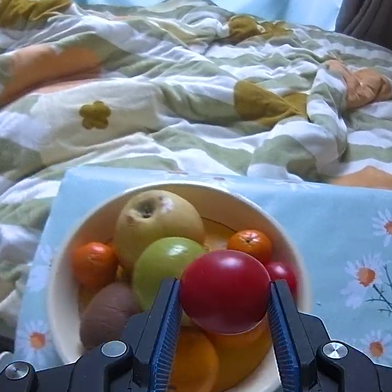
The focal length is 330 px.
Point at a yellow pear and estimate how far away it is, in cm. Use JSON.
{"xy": [157, 221], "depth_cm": 22.4}
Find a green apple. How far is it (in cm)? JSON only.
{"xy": [163, 264], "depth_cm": 17.9}
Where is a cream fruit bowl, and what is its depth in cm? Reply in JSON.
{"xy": [59, 294], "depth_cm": 21.9}
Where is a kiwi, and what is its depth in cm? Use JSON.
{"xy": [107, 320], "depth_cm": 20.0}
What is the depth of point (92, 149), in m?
0.608
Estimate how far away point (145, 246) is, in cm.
22.0
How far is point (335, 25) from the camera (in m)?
1.323
